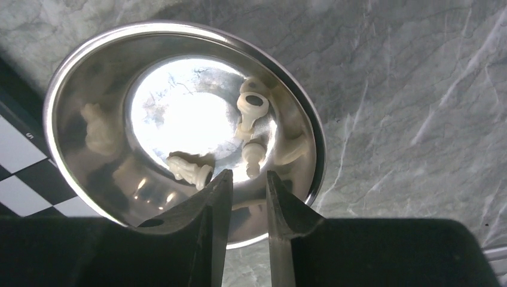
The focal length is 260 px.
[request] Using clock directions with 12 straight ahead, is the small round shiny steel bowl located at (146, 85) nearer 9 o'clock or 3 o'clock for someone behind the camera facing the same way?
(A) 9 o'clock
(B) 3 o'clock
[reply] A
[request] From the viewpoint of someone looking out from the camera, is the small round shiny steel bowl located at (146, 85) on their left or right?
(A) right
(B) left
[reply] B
